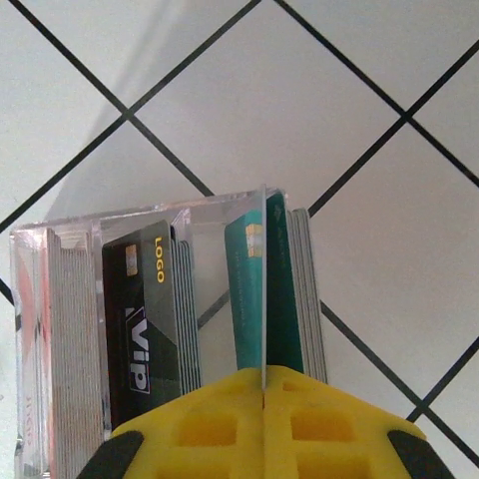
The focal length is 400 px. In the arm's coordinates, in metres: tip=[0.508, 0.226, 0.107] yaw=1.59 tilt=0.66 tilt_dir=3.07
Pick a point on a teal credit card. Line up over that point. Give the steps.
Teal credit card: pixel (243, 234)
Spot straight below the gripper: (248, 355)
Gap right in the picture ≈ -0.003 m
Gap up in the picture ≈ 0.038 m
Picture right, in the arm's axes = (cos(yaw), sin(yaw)) = (cos(1.59), sin(1.59)) = (-0.019, 1.000)
Picture up, in the arm's axes = (-sin(yaw), cos(yaw)) = (-1.000, -0.019)
Move = gap right · picture right + gap up · picture up = -0.003 · (-0.019, 1.000) + 0.038 · (-1.000, -0.019) = (-0.038, -0.004) m
Target = tip + move = (0.508, 0.226) + (-0.038, -0.004) = (0.470, 0.222) m
Distance to move = √((-0.038)² + (-0.004)²) = 0.038 m
Already lined up (within 0.02 m)? 0.038 ≥ 0.02, so no
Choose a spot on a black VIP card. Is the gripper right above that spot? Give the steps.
Black VIP card: pixel (137, 259)
Spot straight below the gripper: (248, 355)
Gap right in the picture ≈ -0.038 m
Gap up in the picture ≈ 0.037 m
Picture right, in the arm's axes = (cos(yaw), sin(yaw)) = (cos(1.59), sin(1.59)) = (-0.019, 1.000)
Picture up, in the arm's axes = (-sin(yaw), cos(yaw)) = (-1.000, -0.019)
Move = gap right · picture right + gap up · picture up = -0.038 · (-0.019, 1.000) + 0.037 · (-1.000, -0.019) = (-0.036, -0.039) m
Target = tip + move = (0.508, 0.226) + (-0.036, -0.039) = (0.472, 0.187) m
Distance to move = √((-0.036)² + (-0.039)²) = 0.053 m
Lined up (within 0.02 m)? 0.053 ≥ 0.02, so no
